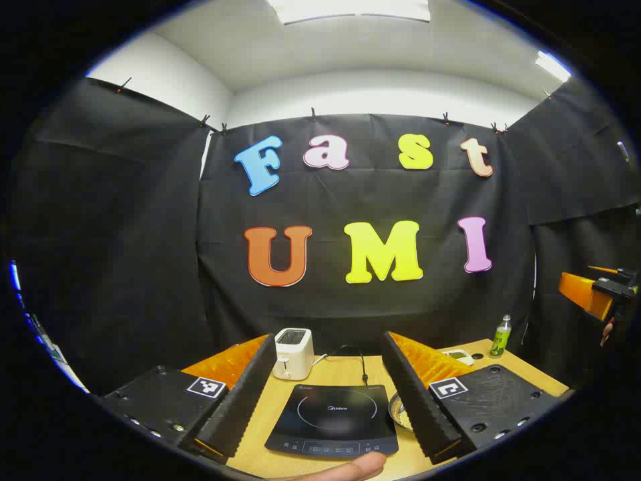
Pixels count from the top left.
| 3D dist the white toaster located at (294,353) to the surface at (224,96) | 268 cm |
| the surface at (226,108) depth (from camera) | 174 cm |
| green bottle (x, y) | (501,336) |
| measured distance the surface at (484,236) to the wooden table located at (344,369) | 94 cm |
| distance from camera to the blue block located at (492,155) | blue block not found |
